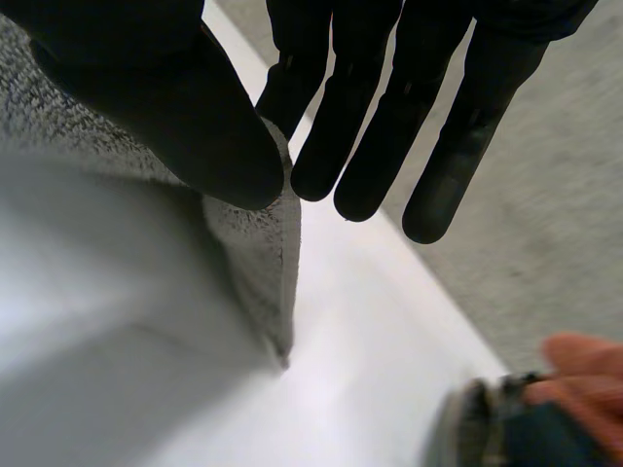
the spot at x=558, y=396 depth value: 27.0 cm.
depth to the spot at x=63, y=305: 20.0 cm.
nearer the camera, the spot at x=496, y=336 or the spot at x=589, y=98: The spot at x=589, y=98.
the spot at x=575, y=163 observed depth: 53.7 cm.
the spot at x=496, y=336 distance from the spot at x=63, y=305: 62.3 cm.
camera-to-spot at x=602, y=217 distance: 53.3 cm.
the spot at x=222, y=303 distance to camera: 27.8 cm.
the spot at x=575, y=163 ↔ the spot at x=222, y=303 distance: 53.2 cm.
